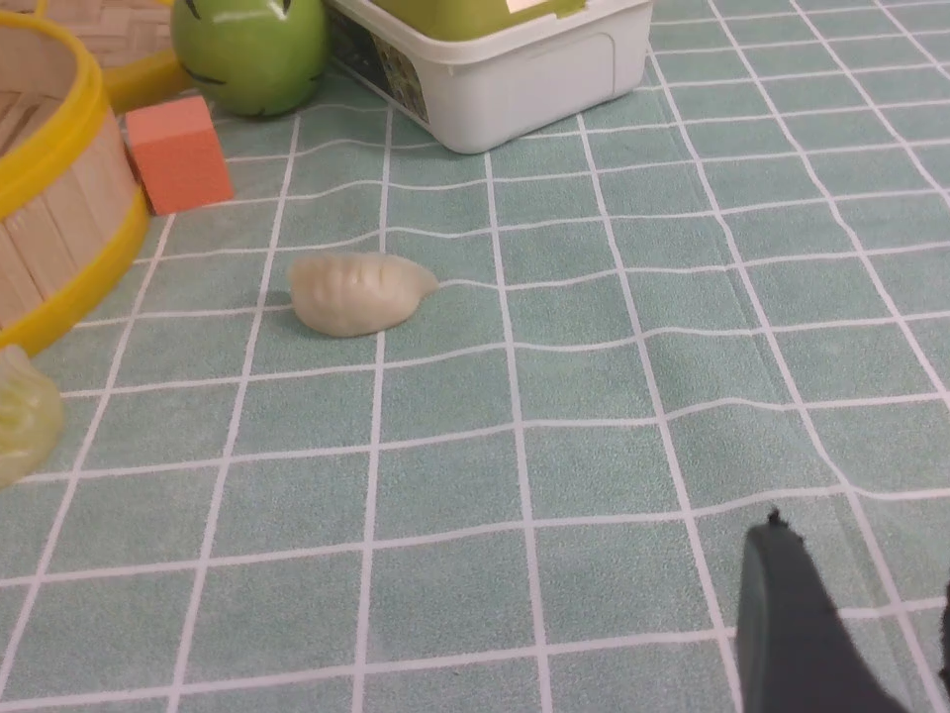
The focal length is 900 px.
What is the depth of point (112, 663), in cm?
24.3
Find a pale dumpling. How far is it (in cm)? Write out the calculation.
Location: (359, 290)
Edges: (290, 296), (432, 292)
Size in pixels = sqrt((432 - 290)^2 + (296 - 292)^2) = 142 px
Actual size: about 5.3 cm
Distance = focal length * actual size / size in pixels = 900 * 5.3 / 142 = 33.6 cm
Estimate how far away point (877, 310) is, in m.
0.334
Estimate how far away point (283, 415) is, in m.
0.308
